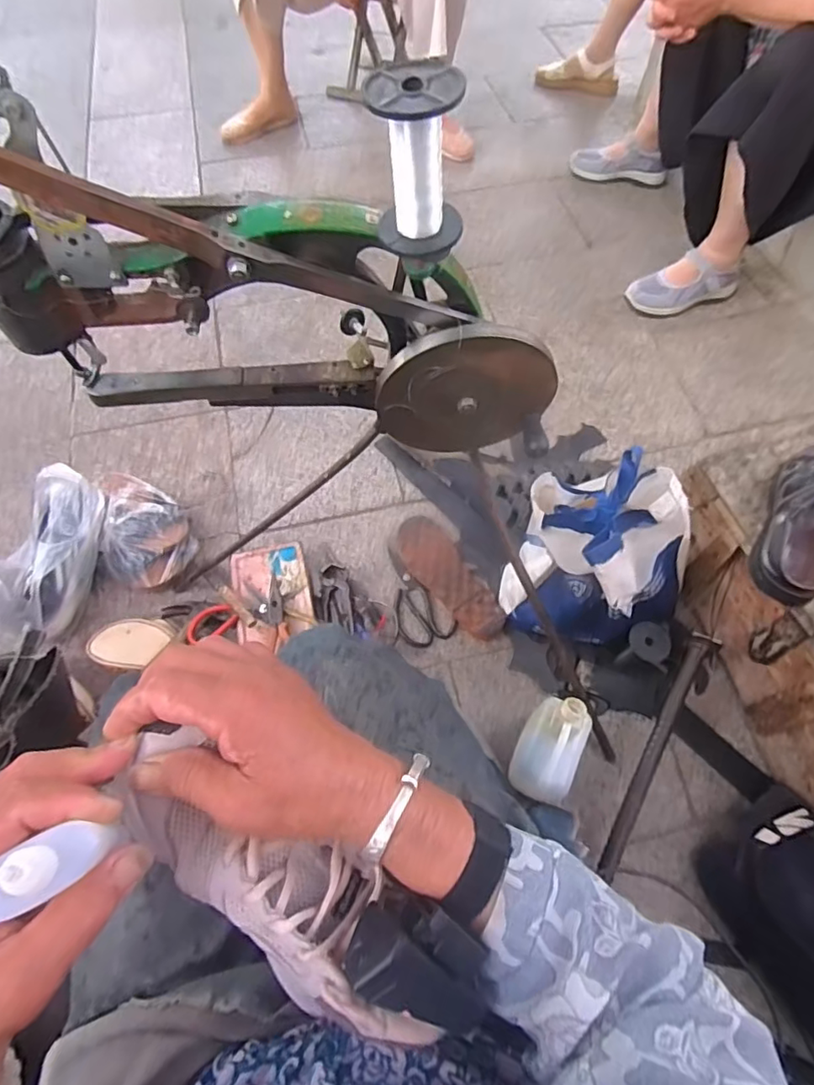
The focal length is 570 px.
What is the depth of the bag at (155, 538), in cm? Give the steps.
Edge pixels: (137, 478), (137, 589)
Actual span ~ 19.0 cm
Span in the image = 589 - 478 = 111 px
Depth = focal length * actual span / span in the image = 570 * 19.0 / 111 = 97.6 cm
